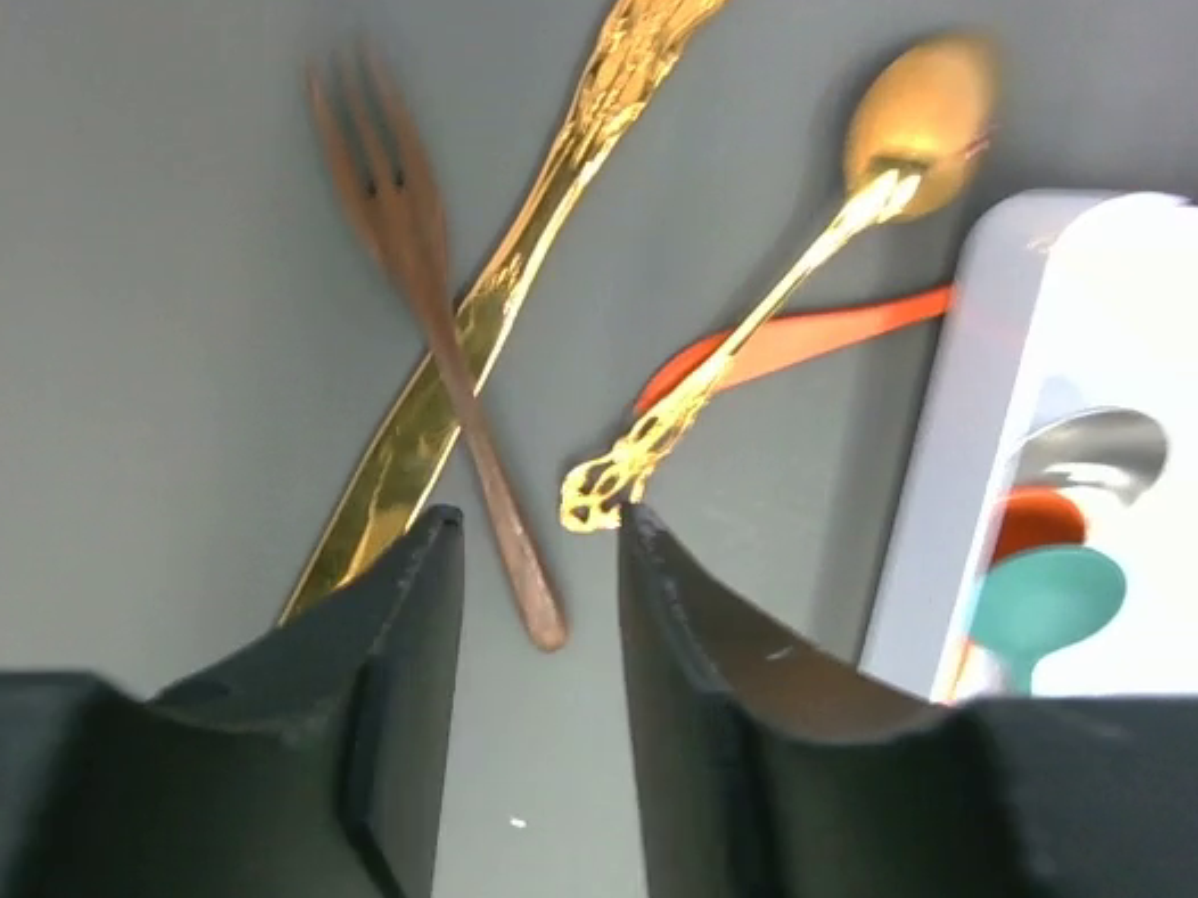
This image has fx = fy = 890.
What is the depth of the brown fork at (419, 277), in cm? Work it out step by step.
Actual size ≈ 16.6 cm
Edge pixels: (340, 61), (556, 647)
Size in the image = √((556 - 340)² + (647 - 61)²) = 625 px
Depth = focal length × actual size / size in the image = 890 × 16.6 / 625 = 23.6 cm
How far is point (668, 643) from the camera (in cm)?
9.6
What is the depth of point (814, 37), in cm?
21.9
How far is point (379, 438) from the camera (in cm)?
23.6
